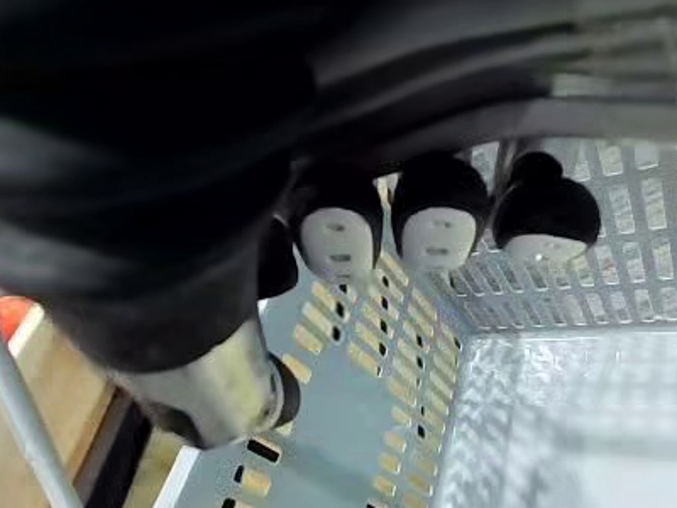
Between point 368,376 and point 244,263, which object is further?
point 368,376

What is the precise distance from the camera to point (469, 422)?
34.1cm

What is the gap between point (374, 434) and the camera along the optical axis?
0.885 ft

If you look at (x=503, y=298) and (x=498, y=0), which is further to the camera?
(x=503, y=298)

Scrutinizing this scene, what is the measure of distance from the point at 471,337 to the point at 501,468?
99mm

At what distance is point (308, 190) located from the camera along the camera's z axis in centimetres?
9.4

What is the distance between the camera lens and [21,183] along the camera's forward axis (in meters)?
0.05

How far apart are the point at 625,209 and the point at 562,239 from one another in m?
0.20

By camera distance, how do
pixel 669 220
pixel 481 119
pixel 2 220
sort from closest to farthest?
pixel 2 220 < pixel 481 119 < pixel 669 220

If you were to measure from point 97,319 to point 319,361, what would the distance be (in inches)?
7.05

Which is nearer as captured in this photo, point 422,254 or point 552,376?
point 422,254

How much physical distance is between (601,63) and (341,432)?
21.0 centimetres

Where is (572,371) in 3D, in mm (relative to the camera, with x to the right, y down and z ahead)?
(154, 78, 332)

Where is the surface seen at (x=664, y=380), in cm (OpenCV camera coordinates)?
(19.5, 7.6, 30.2)

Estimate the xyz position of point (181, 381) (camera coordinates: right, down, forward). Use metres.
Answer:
(-0.024, 0.020, 0.078)

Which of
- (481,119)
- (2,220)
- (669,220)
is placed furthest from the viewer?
(669,220)

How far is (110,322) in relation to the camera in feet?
0.21

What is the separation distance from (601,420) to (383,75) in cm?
30.3

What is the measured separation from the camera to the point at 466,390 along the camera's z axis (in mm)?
356

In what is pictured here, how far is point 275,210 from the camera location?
7.2 cm

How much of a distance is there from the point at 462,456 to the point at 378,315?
121 millimetres

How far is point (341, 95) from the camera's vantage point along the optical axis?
0.08m

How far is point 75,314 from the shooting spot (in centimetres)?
6.4
